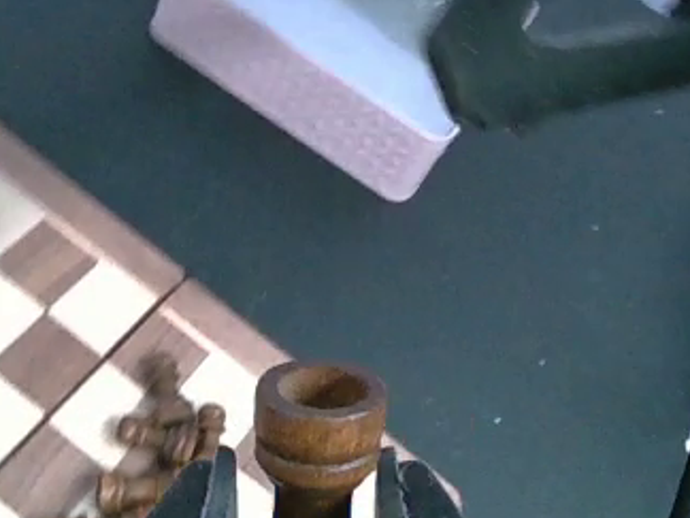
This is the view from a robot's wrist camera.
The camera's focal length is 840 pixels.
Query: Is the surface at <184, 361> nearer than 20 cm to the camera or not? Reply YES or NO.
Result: NO
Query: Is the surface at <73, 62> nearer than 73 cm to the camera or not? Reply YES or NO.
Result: YES
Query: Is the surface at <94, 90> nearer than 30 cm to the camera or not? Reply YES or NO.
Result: NO
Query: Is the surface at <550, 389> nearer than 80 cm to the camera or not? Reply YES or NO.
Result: YES
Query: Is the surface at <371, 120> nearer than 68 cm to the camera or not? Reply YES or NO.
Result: YES
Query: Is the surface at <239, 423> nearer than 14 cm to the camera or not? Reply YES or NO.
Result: NO
